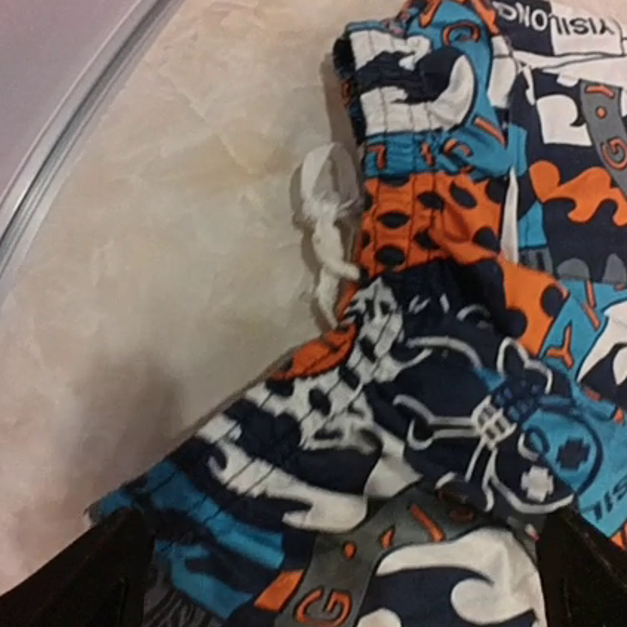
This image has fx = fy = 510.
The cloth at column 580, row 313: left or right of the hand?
Right.

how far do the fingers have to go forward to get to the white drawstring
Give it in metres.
~0.144 metres.

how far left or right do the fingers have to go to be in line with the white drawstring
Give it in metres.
Left 0.007 metres.

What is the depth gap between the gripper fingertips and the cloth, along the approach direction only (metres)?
~0.101 metres.

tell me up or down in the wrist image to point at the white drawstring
Up.

